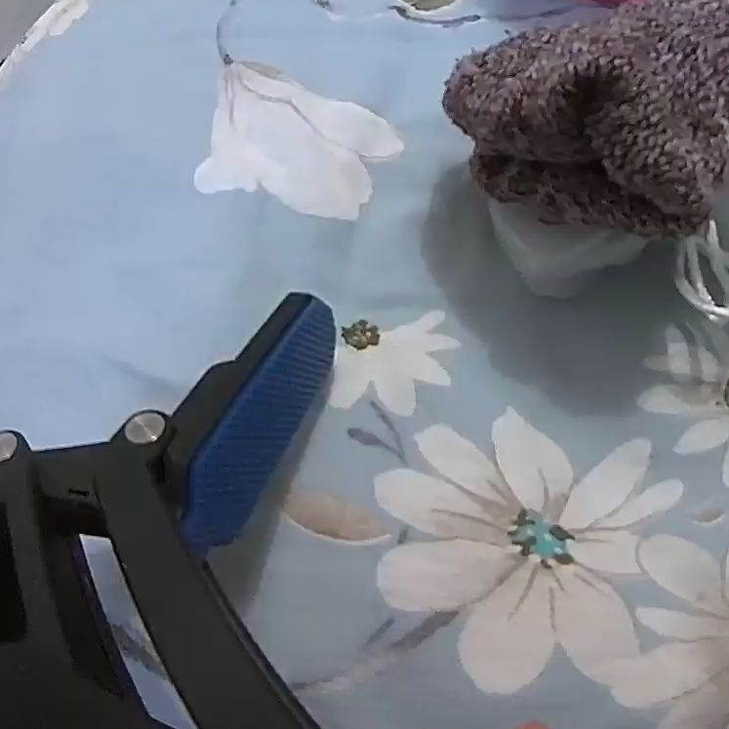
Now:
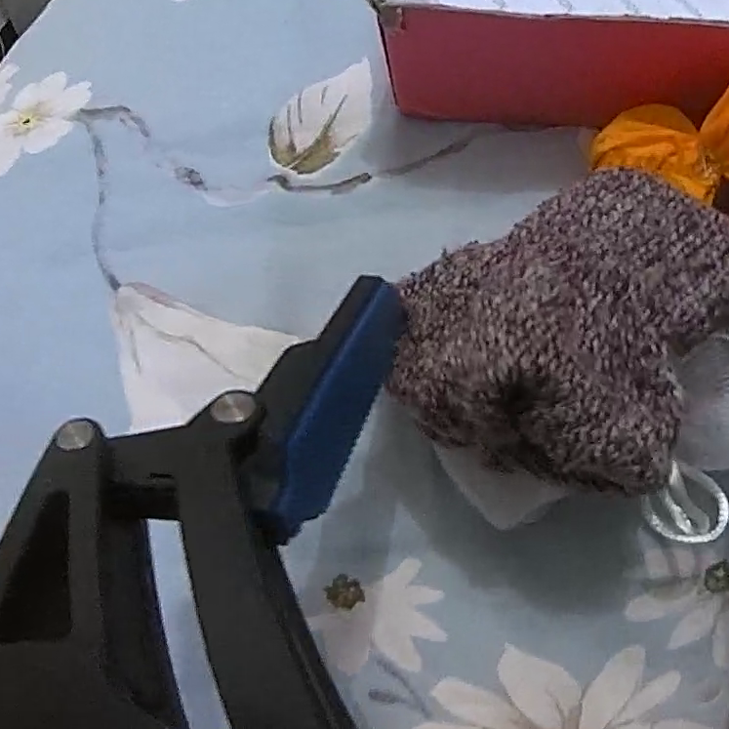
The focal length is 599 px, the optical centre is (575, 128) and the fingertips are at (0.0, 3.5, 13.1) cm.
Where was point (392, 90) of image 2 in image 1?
out of view
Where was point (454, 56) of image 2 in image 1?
out of view
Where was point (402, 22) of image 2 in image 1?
out of view
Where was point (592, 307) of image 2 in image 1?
[663, 61]
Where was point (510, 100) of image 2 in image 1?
out of view
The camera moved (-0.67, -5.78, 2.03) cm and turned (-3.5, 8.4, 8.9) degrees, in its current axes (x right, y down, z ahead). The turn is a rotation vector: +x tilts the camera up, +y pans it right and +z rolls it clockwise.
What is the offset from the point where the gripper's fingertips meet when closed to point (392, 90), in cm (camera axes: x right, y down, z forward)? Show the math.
Same point in image 1: out of view, so can't triangulate
Depth by eye ≈ 18.9 cm
Right of the camera ≈ -6.0 cm
Down from the camera ≈ -1.3 cm
From the fingertips = (right, down, depth) - fingertips = (-6.0, -1.3, 18.9) - (0.0, 3.5, 13.1) = (-6.0, -4.8, 5.8) cm
If I closed now, would that point be between the fingertips? no
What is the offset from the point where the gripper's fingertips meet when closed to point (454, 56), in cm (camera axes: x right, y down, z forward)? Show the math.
Same point in image 1: out of view, so can't triangulate
Depth by eye ≈ 17.3 cm
Right of the camera = (x - centre x) * depth / focal length = (454 - 575) * 17.3 / 599 = -3.5 cm
Down from the camera = (y - centre y) * depth / focal length = (56 - 128) * 17.3 / 599 = -2.1 cm
From the fingertips = (right, down, depth) - fingertips = (-3.5, -2.1, 17.3) - (0.0, 3.5, 13.1) = (-3.5, -5.6, 4.2) cm
If I closed now, would that point be between the fingertips? no
